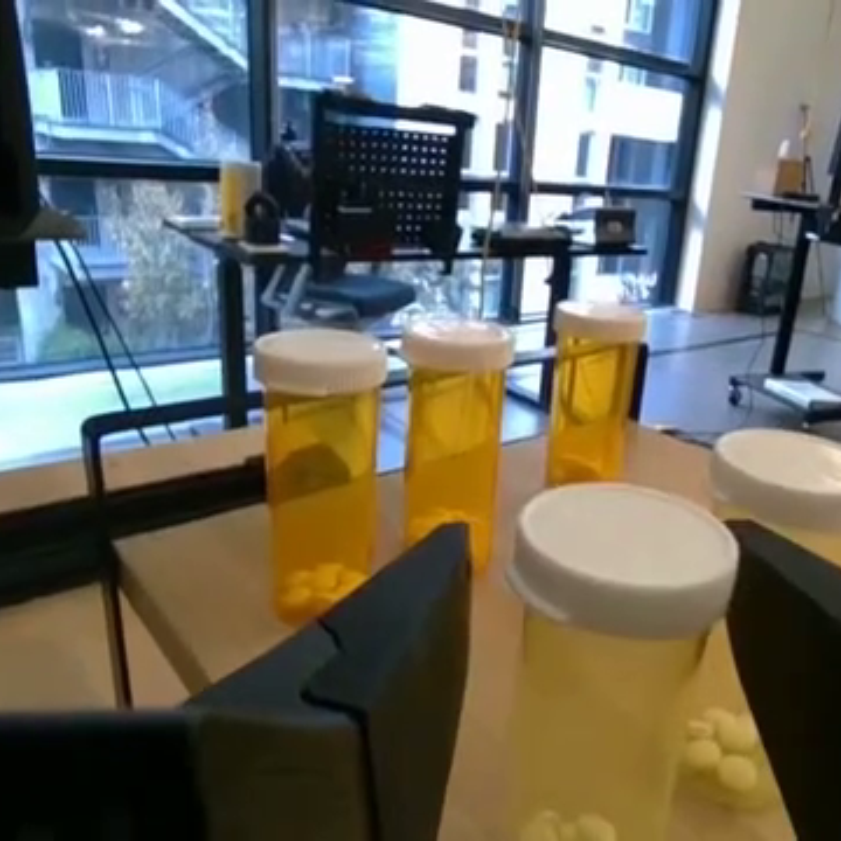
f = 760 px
### In the image, should the yellow bottle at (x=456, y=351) move up or down to reach the white cap at (x=622, y=571)?
Down

### If the yellow bottle were picked up and set down at the white cap at (x=622, y=571), which way would it have moved across the image: left or right?
Right

### In comparison to the yellow bottle, how is the white cap at (x=622, y=571) placed relative to the camera: farther or closer?
Closer

